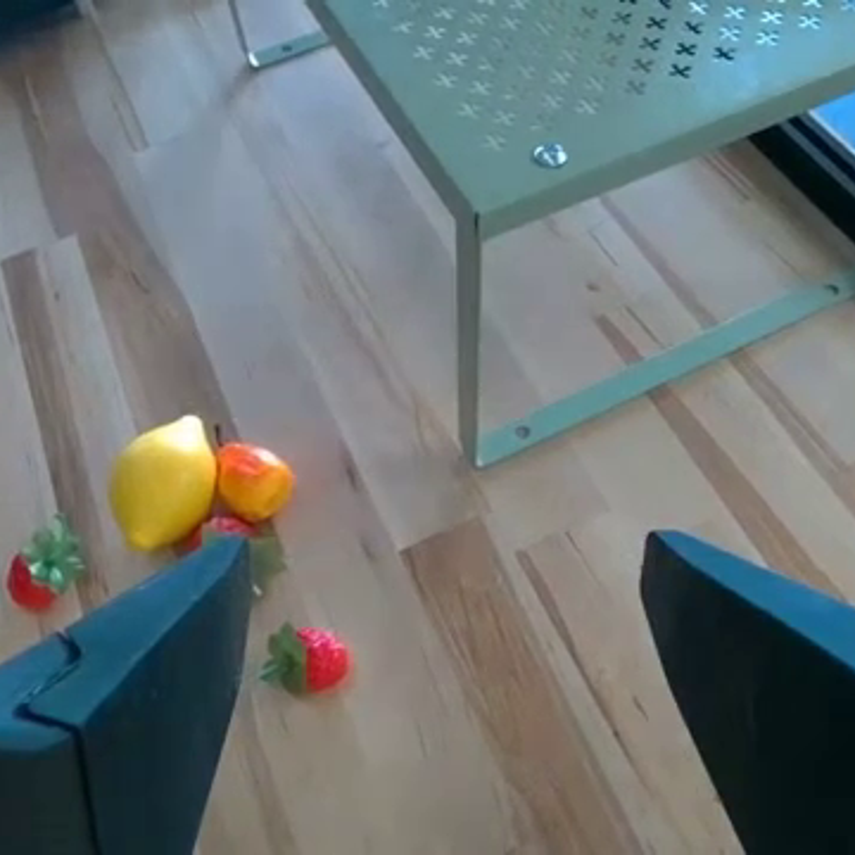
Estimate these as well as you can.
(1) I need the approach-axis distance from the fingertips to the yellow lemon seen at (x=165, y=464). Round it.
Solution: Estimated 19 centimeters.
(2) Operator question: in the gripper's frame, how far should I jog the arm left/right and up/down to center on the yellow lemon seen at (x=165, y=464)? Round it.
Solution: You'd move 10 centimeters left and 7 centimeters down.
